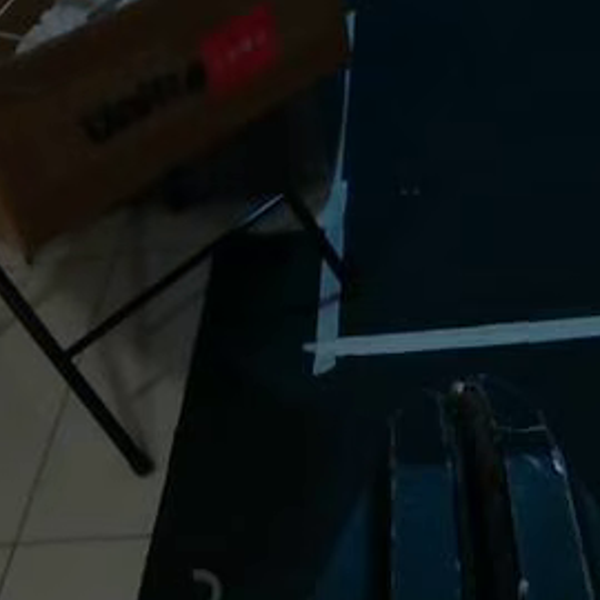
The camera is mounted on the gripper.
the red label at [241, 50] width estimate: 58 mm
